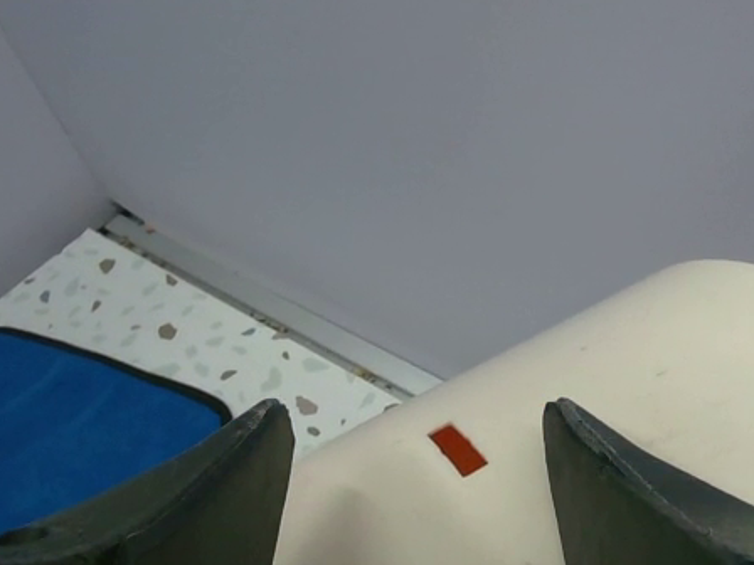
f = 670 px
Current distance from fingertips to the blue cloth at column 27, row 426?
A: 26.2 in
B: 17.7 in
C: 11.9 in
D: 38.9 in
B
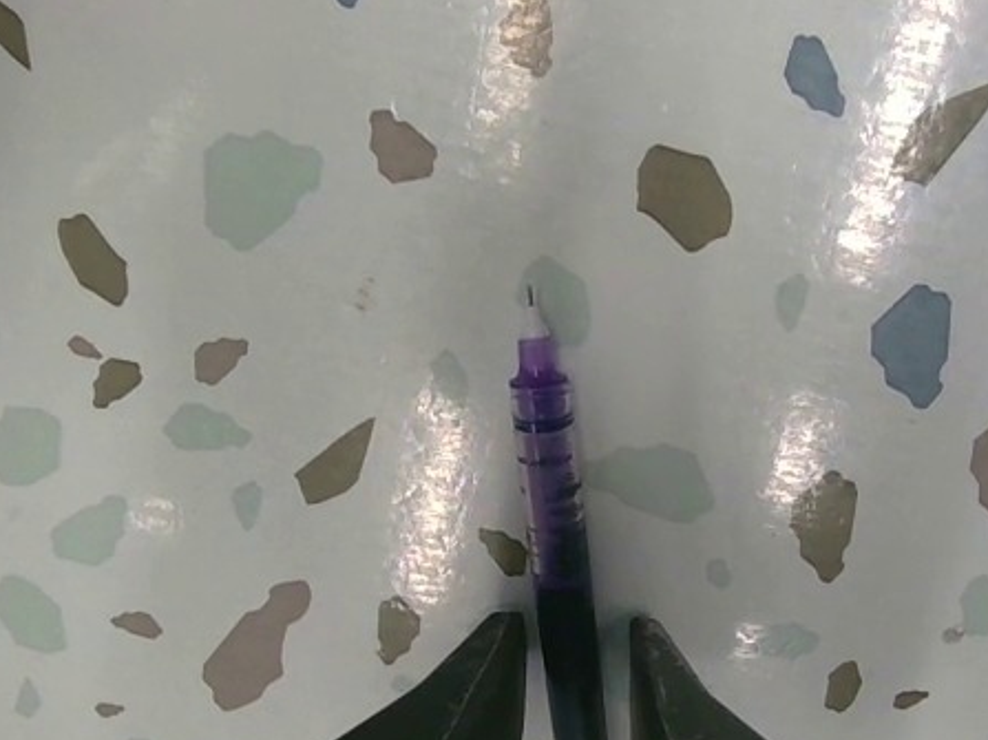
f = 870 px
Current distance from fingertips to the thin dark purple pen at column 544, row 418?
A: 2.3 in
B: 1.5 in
B
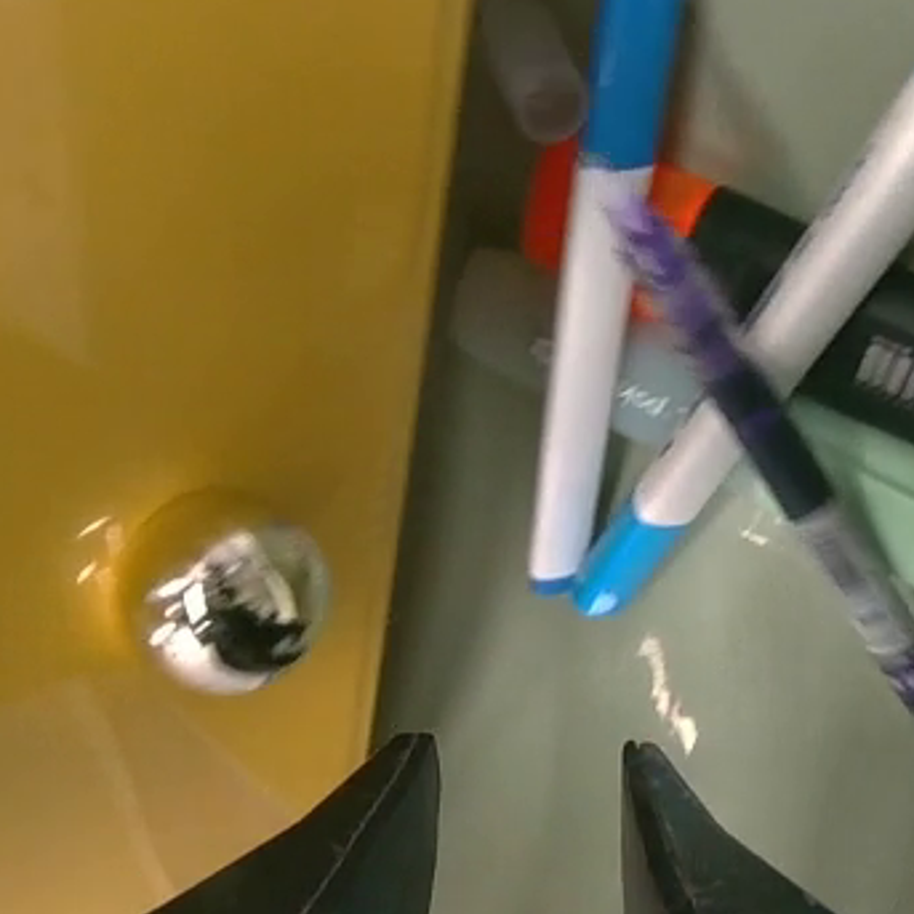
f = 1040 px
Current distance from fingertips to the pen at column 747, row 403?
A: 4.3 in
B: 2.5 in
B
